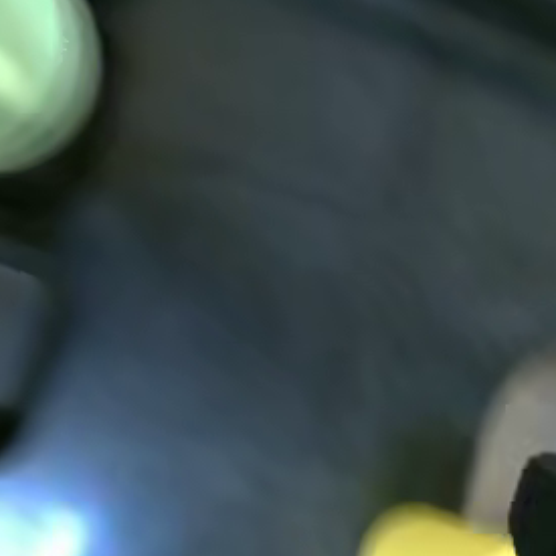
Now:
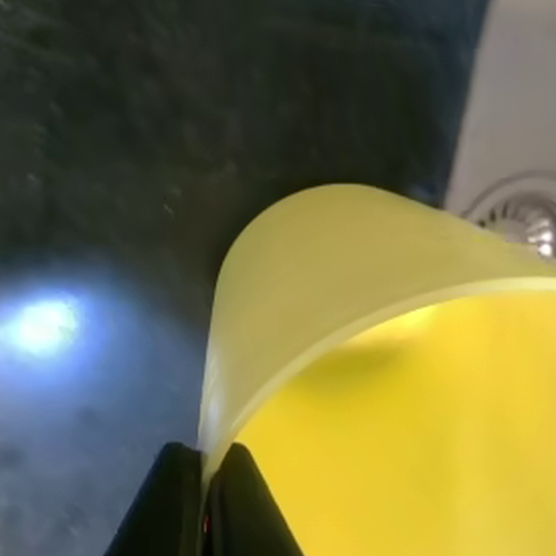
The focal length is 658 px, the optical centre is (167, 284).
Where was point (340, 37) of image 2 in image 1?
[420, 445]
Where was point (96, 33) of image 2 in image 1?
[322, 430]
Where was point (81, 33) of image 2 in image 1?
[316, 429]
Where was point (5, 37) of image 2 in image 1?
[287, 427]
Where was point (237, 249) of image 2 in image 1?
[367, 538]
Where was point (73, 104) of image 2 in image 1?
[307, 458]
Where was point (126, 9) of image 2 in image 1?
[335, 422]
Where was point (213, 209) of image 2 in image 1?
[356, 515]
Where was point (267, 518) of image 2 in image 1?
on the gripper
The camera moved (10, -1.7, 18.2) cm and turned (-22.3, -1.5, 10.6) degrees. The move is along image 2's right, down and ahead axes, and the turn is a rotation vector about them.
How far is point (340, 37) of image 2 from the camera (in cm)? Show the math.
In image 1: (420, 445)
Lens distortion: small
Without the rotation = (420, 445) rotated by (22.3, 1.5, -10.6) degrees = (440, 135)
Parallax in x = 440 - 340 = 100 px
Pixels from centre = 440 - 167 = 273 px
Depth = (focal length × move right - pixels from centre × move ahead) / parallax = (658 × 10 - 273 × 18.2) / 100 = (6580 - 4968.6) / 100 = 1611.4 / 100 = 16.1 cm
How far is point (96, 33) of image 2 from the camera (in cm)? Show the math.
In image 1: (322, 430)
Lens distortion: small
Without the rotation = (322, 430) rotated by (22.3, 1.5, -10.6) degrees = (341, 139)
Parallax in x = 341 - 96 = 245 px
Pixels from centre = 341 - 167 = 174 px
Depth = (focal length × move right - pixels from centre × move ahead) / parallax = (658 × 10 - 174 × 18.2) / 245 = (6580 - 3166.8) / 245 = 3413.2 / 245 = 13.9 cm
